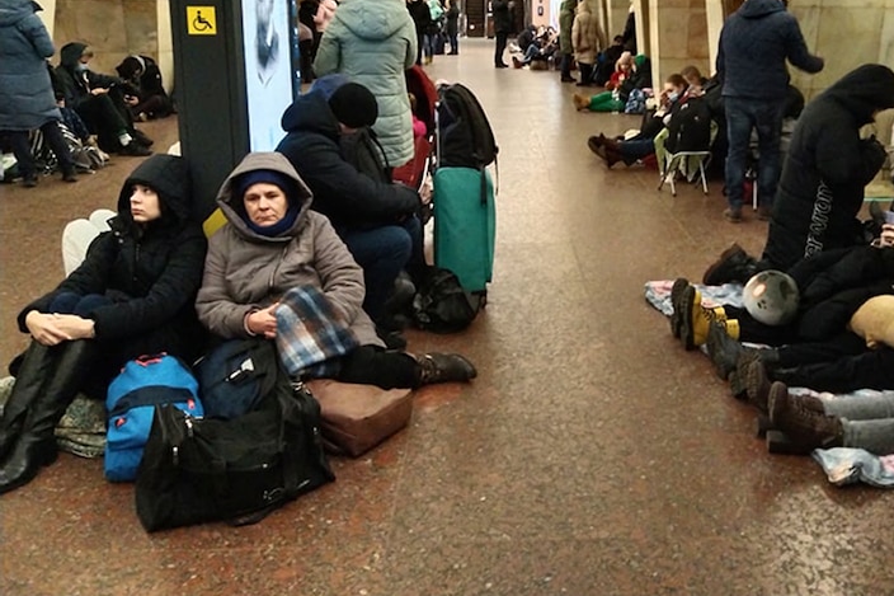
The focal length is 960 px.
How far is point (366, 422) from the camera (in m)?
3.48
